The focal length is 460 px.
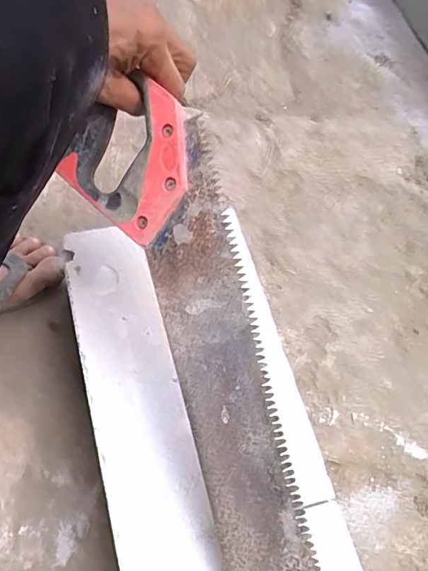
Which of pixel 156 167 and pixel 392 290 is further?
pixel 392 290

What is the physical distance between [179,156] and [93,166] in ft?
0.263

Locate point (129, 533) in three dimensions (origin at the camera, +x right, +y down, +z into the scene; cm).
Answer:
(-7.1, 20.8, 36.5)

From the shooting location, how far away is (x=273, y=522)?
1.100ft

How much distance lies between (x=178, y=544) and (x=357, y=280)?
1.358ft

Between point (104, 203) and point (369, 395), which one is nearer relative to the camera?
point (104, 203)

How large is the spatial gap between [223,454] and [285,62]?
2.400 ft

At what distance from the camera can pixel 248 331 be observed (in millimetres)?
354

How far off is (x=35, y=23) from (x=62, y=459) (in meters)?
0.419

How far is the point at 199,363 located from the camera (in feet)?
1.200

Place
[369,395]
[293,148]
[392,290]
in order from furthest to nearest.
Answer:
[293,148] > [392,290] > [369,395]

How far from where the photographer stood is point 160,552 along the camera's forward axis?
1.184ft

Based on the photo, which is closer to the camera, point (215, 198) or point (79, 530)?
point (215, 198)

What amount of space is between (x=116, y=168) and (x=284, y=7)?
0.591m

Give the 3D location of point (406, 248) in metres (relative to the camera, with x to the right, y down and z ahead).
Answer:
(0.269, -0.050, 0.656)

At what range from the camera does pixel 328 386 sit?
0.553 m

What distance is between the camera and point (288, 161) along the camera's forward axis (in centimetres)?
71.3

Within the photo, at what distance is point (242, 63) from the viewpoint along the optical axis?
83.3cm

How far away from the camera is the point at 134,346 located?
0.444 meters

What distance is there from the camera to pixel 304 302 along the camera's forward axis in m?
0.606

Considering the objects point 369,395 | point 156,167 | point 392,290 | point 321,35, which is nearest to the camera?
point 156,167

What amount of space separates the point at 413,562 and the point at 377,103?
69.5 cm

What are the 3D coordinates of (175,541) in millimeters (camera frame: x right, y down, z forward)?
(-33, 215, 366)
